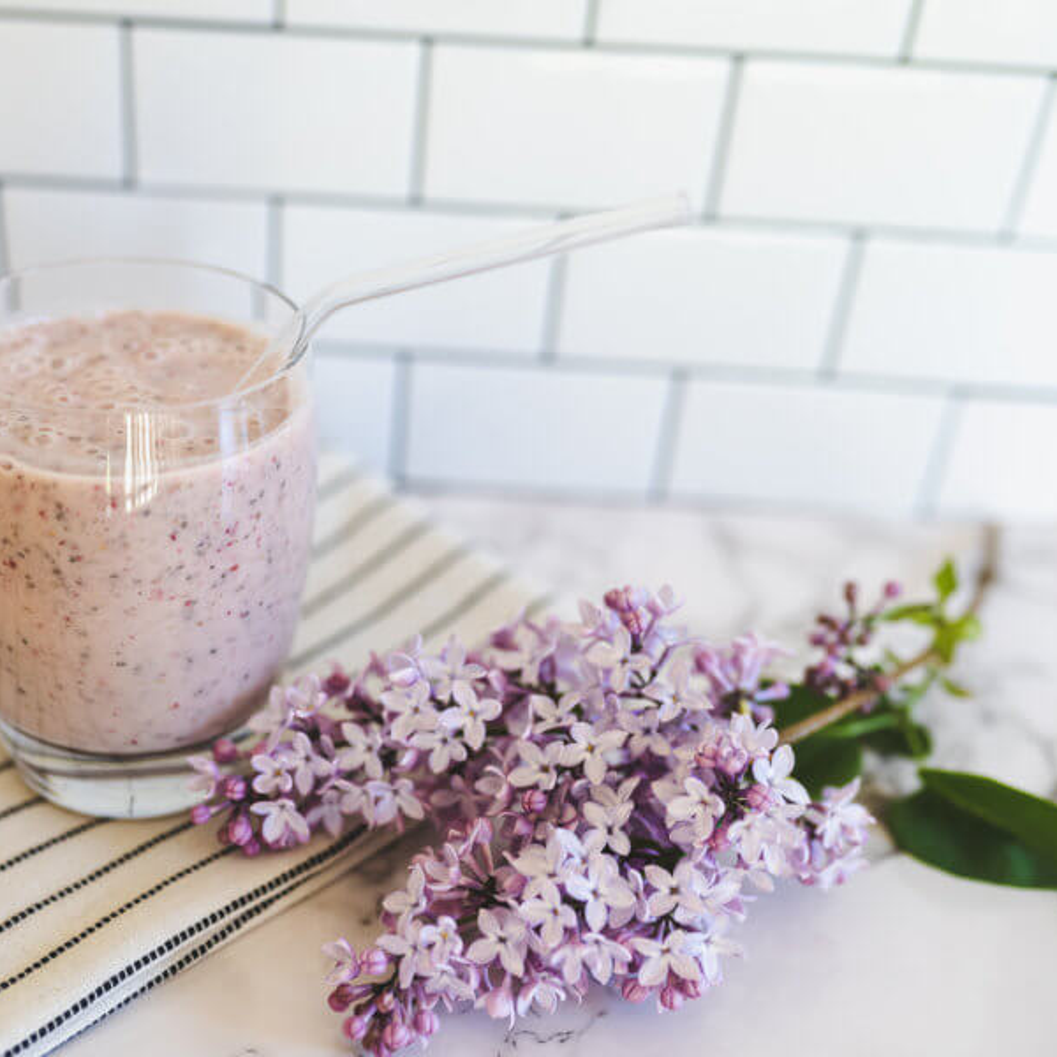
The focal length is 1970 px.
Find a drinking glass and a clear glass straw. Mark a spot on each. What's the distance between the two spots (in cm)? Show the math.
Drinking glass: at (122, 534), depth ≈ 37.8 cm
Clear glass straw: at (458, 268), depth ≈ 39.8 cm
Offset across the image ≈ 8.5 cm
Depth offset = 39.8 - 37.8 = 2.0 cm
Total distance = sqrt(offset across the image^2 + depth offset^2) = sqrt(8.5^2 + 2.0^2) = 8.7 cm
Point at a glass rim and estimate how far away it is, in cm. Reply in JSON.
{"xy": [140, 261], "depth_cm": 43.1}
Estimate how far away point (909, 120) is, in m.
0.481
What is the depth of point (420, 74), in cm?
48.3
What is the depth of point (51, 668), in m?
0.398
